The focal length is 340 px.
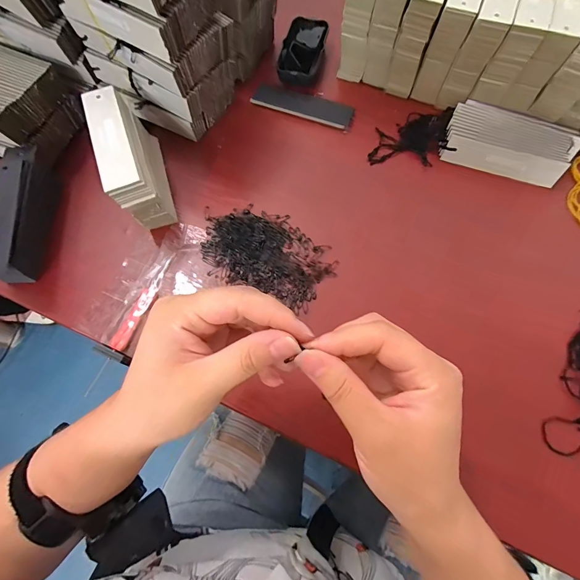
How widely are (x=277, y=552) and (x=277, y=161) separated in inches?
15.90

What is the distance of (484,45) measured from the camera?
0.36 meters

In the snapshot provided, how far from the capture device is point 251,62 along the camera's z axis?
45.4cm

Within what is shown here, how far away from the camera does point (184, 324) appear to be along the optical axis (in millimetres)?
178

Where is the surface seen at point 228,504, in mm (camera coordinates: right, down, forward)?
(-78, 272, 436)

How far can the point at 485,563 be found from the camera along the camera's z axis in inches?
7.01

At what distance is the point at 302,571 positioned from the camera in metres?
0.30

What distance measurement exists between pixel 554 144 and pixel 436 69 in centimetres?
15.8

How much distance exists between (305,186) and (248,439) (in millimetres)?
357

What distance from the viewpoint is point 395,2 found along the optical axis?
1.210 feet

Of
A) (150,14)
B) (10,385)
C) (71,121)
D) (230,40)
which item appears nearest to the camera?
(150,14)

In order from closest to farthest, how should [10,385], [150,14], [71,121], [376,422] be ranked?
1. [376,422]
2. [150,14]
3. [71,121]
4. [10,385]

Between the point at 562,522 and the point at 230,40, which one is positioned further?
the point at 230,40

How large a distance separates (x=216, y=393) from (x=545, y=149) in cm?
43.5

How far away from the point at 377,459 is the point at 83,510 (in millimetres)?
200

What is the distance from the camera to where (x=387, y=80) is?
1.437ft

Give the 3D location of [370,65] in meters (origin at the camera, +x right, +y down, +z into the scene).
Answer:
(0.102, -0.284, 0.435)

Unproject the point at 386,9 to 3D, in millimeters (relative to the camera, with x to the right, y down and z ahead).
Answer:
(106, -308, 378)

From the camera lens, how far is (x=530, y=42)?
344 millimetres

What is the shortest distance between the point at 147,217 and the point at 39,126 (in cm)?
17.2

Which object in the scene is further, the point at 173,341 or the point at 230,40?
the point at 230,40

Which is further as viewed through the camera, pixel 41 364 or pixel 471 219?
pixel 41 364

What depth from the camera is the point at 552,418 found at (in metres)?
0.30
